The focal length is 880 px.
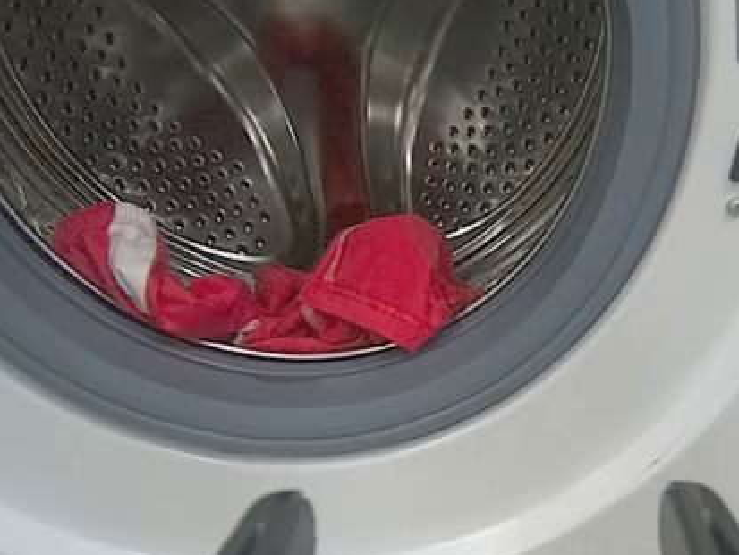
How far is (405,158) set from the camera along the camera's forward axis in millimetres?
735

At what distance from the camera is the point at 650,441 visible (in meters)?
0.424

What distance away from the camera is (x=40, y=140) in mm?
744

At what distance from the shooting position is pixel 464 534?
0.450 meters

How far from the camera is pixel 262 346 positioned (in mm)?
508

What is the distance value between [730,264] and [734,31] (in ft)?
0.338

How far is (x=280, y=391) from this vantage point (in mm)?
441

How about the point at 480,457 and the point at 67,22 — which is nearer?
the point at 480,457

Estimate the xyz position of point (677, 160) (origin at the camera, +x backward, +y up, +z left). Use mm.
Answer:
(-377, 51, -134)

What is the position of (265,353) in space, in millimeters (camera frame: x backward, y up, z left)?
(-494, -43, 55)

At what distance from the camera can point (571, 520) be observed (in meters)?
0.433

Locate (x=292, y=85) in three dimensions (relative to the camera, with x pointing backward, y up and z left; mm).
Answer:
(-714, 142, 54)

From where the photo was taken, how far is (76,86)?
28.94 inches

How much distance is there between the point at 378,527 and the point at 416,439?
5.5 cm

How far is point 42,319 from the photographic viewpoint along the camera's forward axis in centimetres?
40.8

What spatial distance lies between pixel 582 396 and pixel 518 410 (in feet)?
0.109

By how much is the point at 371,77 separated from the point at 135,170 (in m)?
0.203

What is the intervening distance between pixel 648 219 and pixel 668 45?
0.241 feet

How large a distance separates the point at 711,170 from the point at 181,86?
1.503 ft
